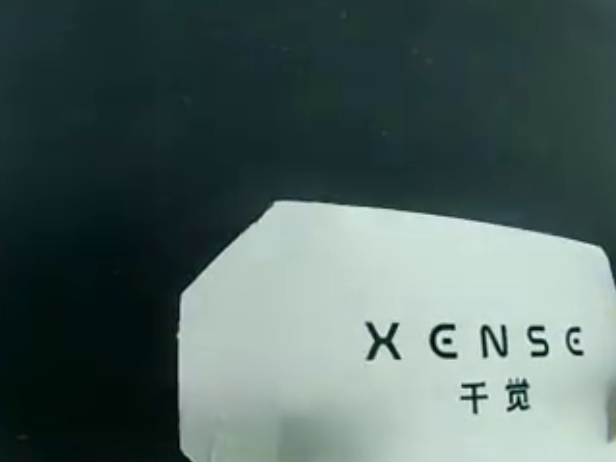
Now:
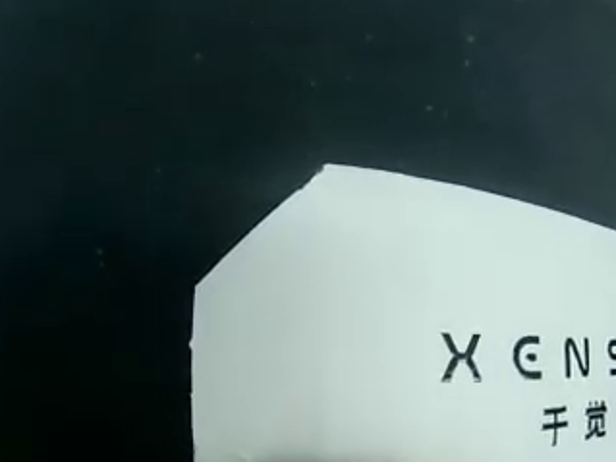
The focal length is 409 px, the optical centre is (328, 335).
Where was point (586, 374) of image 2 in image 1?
[504, 355]
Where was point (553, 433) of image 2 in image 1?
[472, 404]
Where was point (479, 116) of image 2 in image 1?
[427, 132]
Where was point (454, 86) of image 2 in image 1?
[405, 105]
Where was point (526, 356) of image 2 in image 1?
[441, 340]
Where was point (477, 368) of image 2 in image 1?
[397, 349]
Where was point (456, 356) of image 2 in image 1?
[378, 340]
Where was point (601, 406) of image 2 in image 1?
[523, 383]
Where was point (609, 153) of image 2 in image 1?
[563, 153]
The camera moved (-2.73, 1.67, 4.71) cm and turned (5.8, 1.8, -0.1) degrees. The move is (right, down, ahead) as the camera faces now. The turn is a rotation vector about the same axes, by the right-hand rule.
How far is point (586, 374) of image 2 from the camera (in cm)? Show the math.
Match in image 1: (504, 355)
Lens distortion: too large to triangulate
Depth by eye ≈ 15.6 cm
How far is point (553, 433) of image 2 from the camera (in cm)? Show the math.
Match in image 1: (472, 404)
Lens distortion: too large to triangulate
Depth by eye ≈ 14.8 cm
